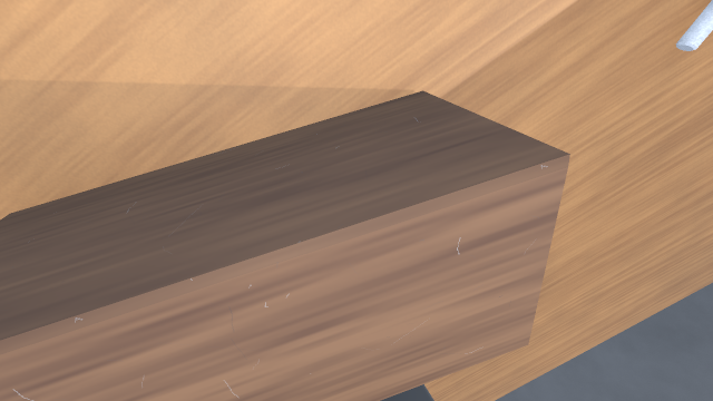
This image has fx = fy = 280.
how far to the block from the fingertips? ~10.3 cm
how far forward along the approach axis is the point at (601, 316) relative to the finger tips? ~4.5 cm
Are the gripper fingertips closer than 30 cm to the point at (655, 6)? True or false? true
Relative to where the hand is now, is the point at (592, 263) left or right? right
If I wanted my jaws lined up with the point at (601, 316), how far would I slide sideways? 19.1 cm right
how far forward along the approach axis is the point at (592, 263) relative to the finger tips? ~3.8 cm
